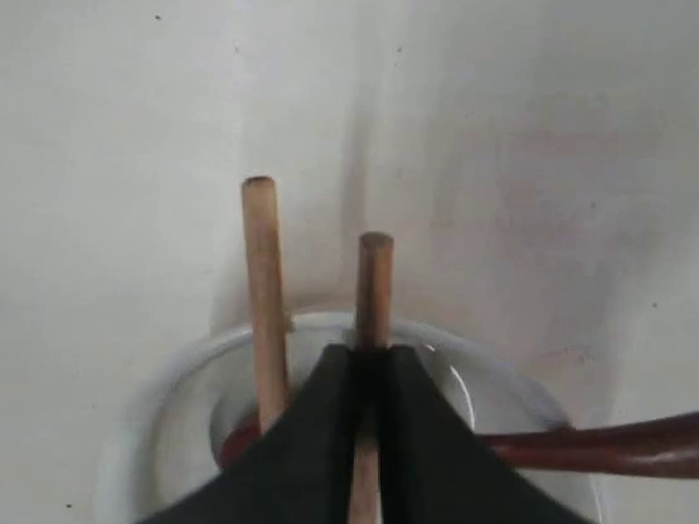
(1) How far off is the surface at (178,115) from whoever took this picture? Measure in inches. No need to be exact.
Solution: About 7 inches
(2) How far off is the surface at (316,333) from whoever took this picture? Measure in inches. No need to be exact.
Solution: About 8 inches
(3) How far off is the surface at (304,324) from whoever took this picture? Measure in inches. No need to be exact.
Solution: About 8 inches
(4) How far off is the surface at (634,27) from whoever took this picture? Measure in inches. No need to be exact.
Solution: About 6 inches
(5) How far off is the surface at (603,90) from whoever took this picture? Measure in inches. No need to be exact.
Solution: About 7 inches
